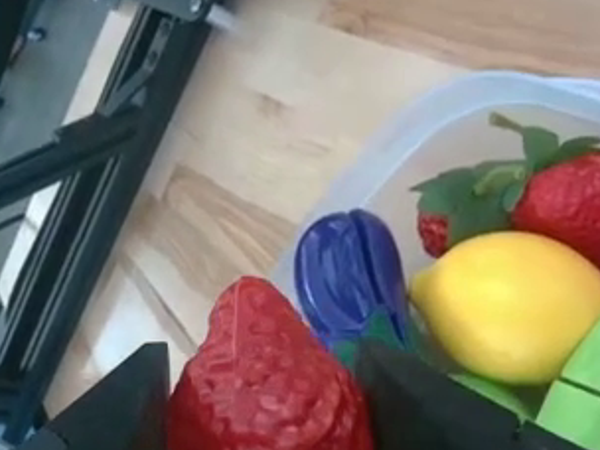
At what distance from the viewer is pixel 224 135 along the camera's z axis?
0.37 metres

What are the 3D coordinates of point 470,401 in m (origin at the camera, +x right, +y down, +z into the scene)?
(0.021, 0.022, 0.083)

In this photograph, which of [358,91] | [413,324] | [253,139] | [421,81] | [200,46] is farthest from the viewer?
[200,46]

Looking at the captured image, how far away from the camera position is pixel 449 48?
10.79 inches

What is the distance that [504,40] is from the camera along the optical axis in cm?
25.6

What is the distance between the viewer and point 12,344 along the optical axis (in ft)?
1.52

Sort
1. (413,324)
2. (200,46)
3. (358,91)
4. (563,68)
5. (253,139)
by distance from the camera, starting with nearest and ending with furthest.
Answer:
(413,324)
(563,68)
(358,91)
(253,139)
(200,46)

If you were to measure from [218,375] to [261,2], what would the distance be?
0.32 meters

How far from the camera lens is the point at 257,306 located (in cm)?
10.8

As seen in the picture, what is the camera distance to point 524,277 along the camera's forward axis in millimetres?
181

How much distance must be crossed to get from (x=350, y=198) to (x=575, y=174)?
6.8 cm

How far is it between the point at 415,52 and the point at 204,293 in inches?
6.37

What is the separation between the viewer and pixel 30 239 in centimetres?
53.7

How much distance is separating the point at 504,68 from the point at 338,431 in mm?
196

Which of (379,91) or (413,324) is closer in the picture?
(413,324)

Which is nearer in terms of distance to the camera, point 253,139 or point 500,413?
point 500,413

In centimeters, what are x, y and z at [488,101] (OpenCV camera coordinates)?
(5.4, -3.6, 20.1)

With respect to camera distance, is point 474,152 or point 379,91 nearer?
point 474,152

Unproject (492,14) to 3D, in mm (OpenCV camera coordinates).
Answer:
(72, -80, 264)

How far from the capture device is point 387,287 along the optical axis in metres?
0.19

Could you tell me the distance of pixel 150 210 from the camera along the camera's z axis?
16.14 inches

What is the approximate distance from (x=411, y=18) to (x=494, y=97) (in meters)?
0.11

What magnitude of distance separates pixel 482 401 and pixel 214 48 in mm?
355
